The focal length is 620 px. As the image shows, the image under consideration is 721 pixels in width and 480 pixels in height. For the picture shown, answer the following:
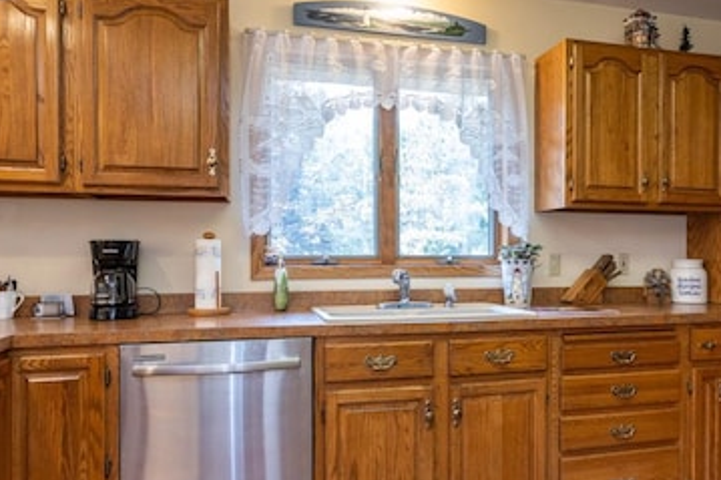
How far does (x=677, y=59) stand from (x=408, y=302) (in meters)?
1.73

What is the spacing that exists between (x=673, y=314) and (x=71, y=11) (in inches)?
103

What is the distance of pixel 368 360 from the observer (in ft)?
7.33

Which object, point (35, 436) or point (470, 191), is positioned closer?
point (35, 436)

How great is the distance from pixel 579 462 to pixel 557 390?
1.03 ft

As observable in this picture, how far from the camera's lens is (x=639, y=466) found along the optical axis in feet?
8.02

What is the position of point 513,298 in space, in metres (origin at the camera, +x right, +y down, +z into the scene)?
(0.72, 0.27, 2.85)

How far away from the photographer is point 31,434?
79.6 inches

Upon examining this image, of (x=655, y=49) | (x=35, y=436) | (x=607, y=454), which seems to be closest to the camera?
(x=35, y=436)

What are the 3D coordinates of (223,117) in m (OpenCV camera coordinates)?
(-0.52, -0.47, 2.48)

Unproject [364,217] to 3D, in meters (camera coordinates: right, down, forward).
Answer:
(0.03, -0.10, 2.92)

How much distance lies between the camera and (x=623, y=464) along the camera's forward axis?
243cm

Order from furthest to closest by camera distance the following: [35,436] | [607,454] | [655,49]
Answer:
1. [655,49]
2. [607,454]
3. [35,436]

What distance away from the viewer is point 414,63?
9.45 ft

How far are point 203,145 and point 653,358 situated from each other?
200cm

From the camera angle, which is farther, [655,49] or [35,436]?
[655,49]

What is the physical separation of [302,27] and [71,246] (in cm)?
135

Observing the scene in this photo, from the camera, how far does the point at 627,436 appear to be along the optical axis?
8.00 ft

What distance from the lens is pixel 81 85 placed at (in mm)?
2367

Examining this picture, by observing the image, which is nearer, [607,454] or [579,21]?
[607,454]

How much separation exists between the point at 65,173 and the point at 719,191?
288 cm

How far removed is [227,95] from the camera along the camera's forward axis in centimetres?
249

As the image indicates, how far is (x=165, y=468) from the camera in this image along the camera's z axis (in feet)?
6.91
